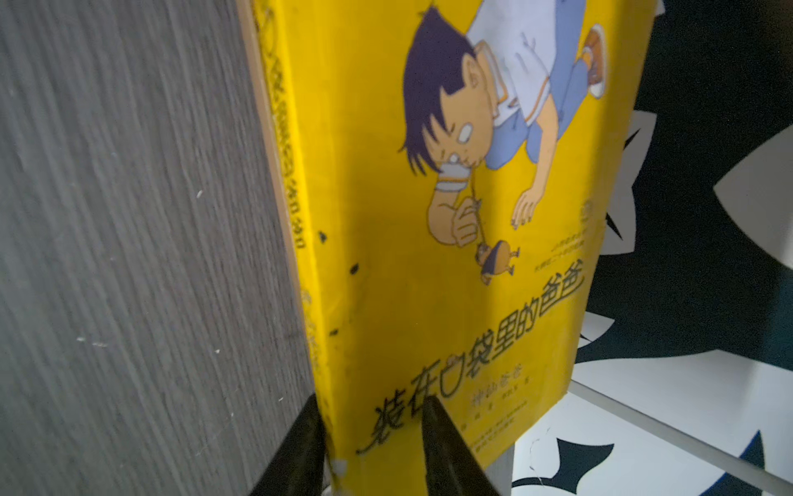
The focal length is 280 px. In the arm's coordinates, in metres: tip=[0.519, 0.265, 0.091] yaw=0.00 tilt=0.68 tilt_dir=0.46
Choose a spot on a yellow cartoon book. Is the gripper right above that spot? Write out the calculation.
Yellow cartoon book: at (444, 116)
Going straight down, the gripper lands at: (376, 410)
Gap right in the image ~ 0.011 m
Gap up in the image ~ 0.086 m
Image right, in the arm's axes = (cos(yaw), sin(yaw)) = (cos(0.00), sin(0.00)) = (1.000, 0.000)
Image up, in the arm's axes = (-sin(yaw), cos(yaw)) = (0.000, 1.000)
Move = gap right * image right + gap up * image up = 0.011 * (1.000, 0.000) + 0.086 * (0.000, 1.000) = (0.011, 0.086) m
New position = tip + move = (0.519, 0.265) + (0.011, 0.086) = (0.530, 0.351) m
Distance to move = sqrt(0.011**2 + 0.086**2) = 0.087 m
Lined up (within 0.02 m)? 0.087 >= 0.02, so no
